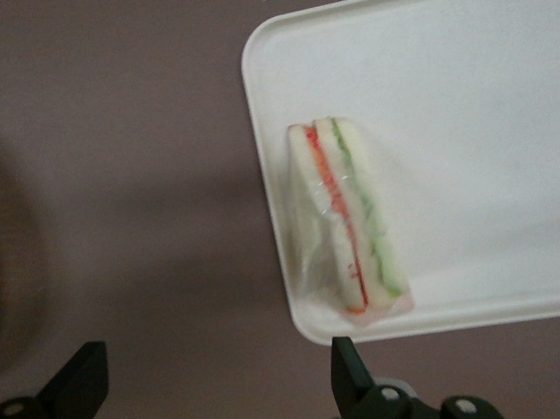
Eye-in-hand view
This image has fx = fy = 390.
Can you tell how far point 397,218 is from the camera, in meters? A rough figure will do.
Approximately 0.31 m.
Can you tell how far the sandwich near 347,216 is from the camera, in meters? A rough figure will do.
Approximately 0.25 m.
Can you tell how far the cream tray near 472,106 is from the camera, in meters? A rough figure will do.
Approximately 0.29 m.
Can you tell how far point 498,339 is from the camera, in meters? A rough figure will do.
Approximately 0.33 m.
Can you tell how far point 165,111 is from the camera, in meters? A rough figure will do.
Approximately 0.31 m.
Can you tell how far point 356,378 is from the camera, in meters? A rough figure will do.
Approximately 0.12 m.
